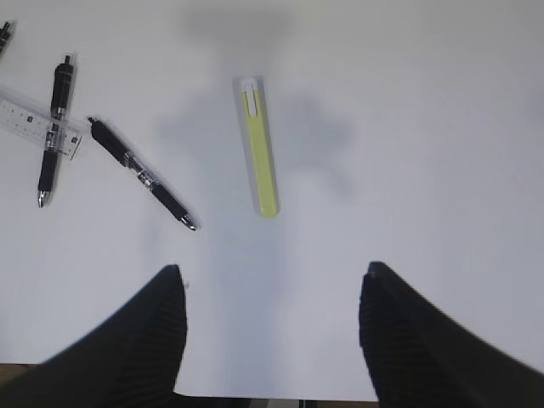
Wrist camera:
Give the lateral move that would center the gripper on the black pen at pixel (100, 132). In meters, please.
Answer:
0.153 meters left
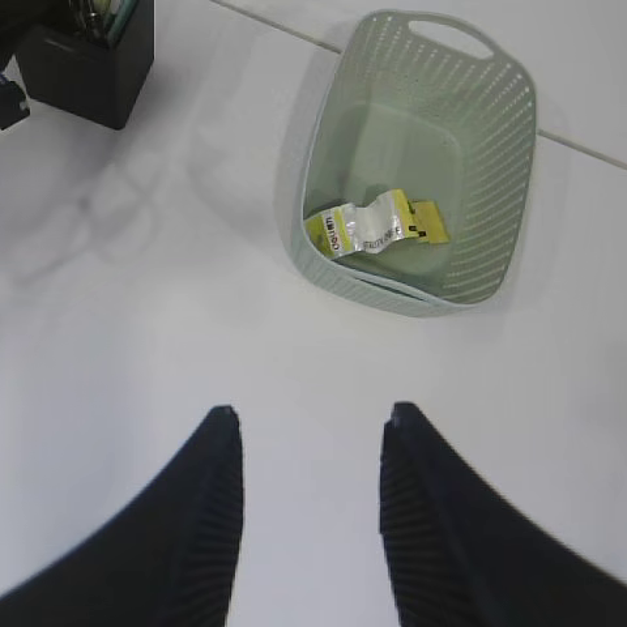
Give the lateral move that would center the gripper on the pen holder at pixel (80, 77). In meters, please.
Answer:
0.148 meters left
